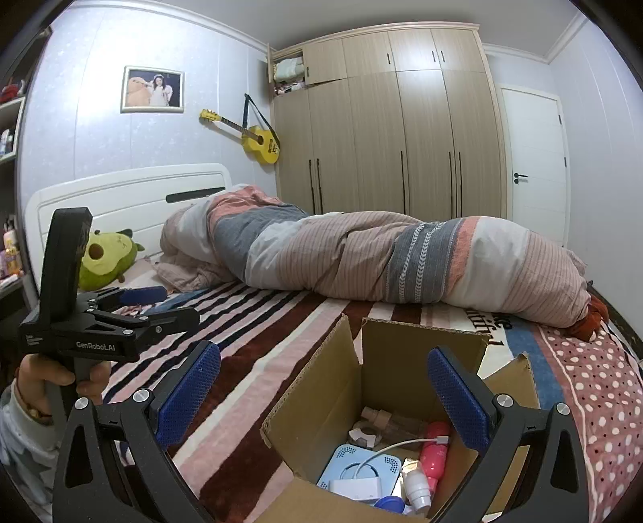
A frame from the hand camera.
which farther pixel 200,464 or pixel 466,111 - pixel 466,111
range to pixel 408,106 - 1.616m
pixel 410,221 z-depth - 0.670m
